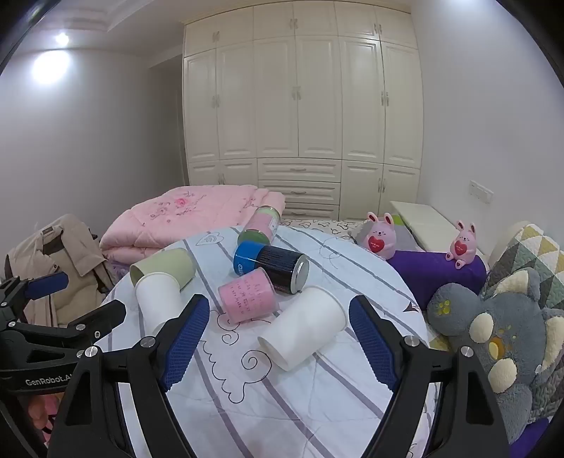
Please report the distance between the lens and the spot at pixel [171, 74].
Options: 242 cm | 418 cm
242 cm
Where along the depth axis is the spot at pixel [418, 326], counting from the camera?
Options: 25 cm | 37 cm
25 cm
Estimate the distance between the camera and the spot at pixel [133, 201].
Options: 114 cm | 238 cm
238 cm
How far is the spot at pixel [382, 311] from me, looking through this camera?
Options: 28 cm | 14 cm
28 cm
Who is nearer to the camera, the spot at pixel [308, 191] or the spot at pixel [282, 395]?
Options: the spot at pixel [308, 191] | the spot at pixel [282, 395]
the spot at pixel [282, 395]
